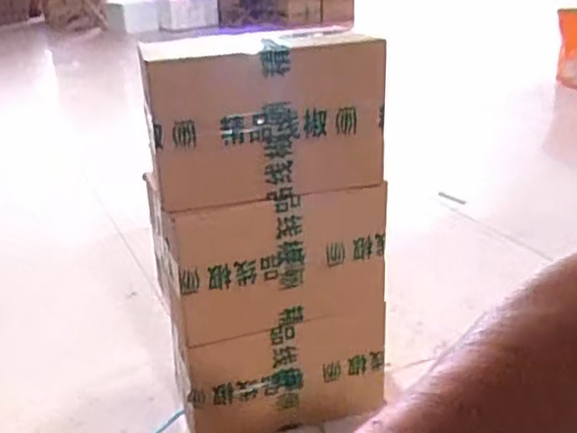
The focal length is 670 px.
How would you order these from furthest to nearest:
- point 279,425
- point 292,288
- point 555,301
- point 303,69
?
point 279,425, point 292,288, point 303,69, point 555,301

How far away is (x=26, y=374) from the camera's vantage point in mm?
1012

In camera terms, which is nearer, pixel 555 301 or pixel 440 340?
pixel 555 301

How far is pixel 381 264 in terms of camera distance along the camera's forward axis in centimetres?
83.2

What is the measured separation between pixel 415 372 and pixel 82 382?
1.672 feet

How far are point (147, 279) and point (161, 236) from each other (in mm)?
399

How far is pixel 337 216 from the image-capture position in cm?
77.9

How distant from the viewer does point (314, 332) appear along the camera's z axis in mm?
849

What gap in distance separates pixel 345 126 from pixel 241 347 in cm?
31.2

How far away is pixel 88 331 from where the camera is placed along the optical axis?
1.104 meters

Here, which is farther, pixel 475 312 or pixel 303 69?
pixel 475 312

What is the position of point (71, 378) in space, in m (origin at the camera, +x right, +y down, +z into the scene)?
(-0.336, 0.250, 1.020)

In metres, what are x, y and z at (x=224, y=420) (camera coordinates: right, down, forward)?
(-0.083, 0.267, 0.870)

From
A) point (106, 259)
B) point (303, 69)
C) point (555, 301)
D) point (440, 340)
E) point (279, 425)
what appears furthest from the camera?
point (106, 259)

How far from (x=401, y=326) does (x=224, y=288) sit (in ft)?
1.315

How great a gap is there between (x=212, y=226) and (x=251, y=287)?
0.296ft

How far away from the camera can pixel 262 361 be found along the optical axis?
2.781 ft

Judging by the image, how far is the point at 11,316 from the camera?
42.62 inches

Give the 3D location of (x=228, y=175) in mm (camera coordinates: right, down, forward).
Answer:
(-66, -46, 733)

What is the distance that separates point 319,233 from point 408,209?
0.580 metres

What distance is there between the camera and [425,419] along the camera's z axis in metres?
0.241

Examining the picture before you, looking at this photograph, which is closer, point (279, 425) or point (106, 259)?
point (279, 425)

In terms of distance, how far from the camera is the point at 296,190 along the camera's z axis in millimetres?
750
